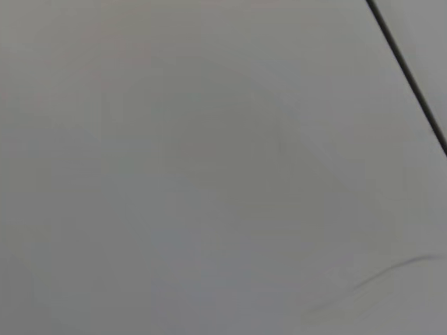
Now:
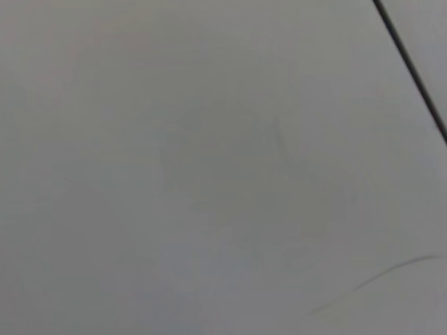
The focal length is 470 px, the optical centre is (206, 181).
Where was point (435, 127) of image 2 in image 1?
[432, 132]
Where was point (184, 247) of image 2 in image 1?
[190, 247]
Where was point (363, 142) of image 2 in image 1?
[362, 146]
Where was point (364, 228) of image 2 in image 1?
[364, 229]
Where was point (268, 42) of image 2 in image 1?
[270, 50]
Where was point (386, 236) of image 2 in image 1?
[385, 237]
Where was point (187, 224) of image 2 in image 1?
[193, 225]
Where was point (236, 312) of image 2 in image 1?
[240, 310]
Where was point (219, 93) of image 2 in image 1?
[224, 99]
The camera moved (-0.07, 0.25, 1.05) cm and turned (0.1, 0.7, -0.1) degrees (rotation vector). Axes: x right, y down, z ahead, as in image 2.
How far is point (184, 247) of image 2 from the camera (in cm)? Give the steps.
In image 1: (190, 247)
Lens distortion: small
Corrected for the turn = (190, 247) rotated by (-0.1, -0.7, 0.1) degrees = (184, 248)
Parallax in y = 248 − 247 = 1 px, too small to triangulate
Depth by eye ≈ 29.5 cm
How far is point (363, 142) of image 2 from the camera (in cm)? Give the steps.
In image 1: (362, 146)
Lens distortion: small
Corrected for the turn = (362, 146) rotated by (-0.1, -0.7, 0.1) degrees = (356, 147)
Parallax in x = 356 − 363 = -7 px, too small to triangulate
Depth by eye ≈ 25.7 cm
